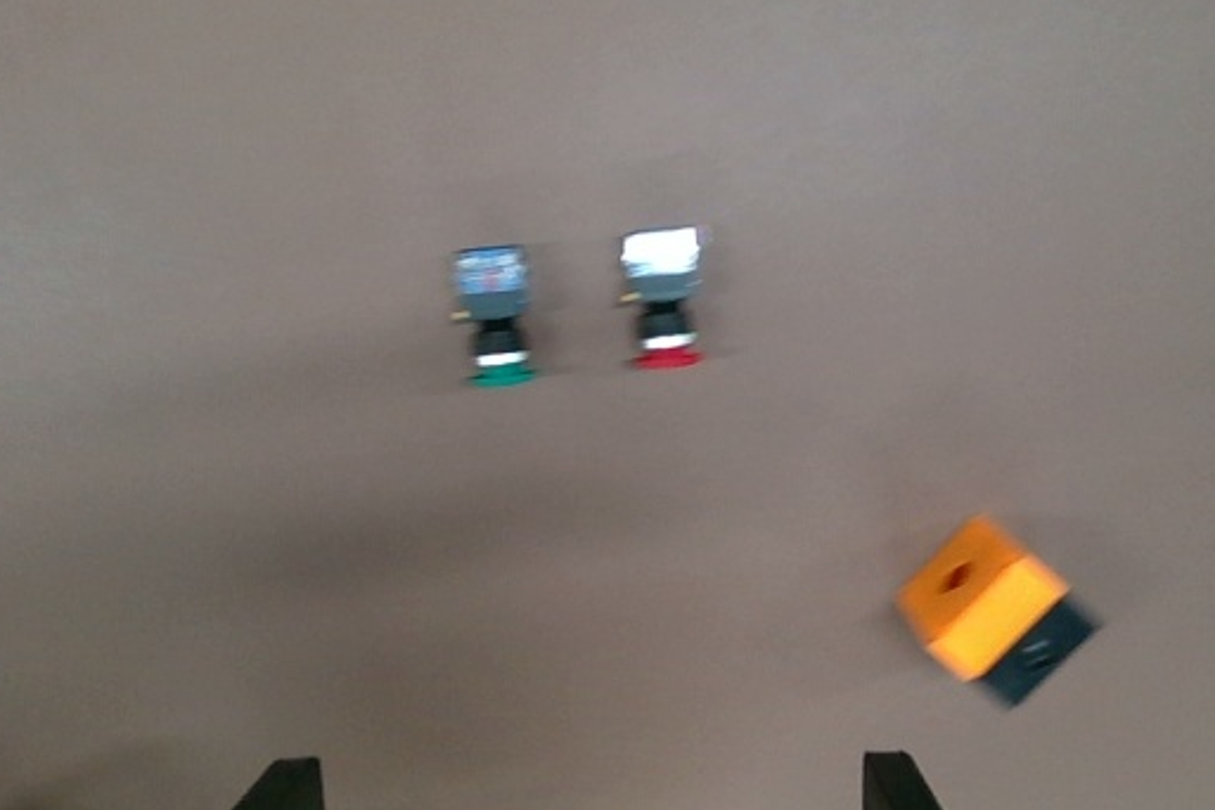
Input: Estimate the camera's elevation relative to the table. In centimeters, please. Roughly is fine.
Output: 54 centimetres.
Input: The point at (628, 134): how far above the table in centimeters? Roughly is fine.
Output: 0 centimetres.
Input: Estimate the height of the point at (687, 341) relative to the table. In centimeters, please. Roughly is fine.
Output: 2 centimetres.
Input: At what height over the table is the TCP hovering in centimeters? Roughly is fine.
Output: 40 centimetres.
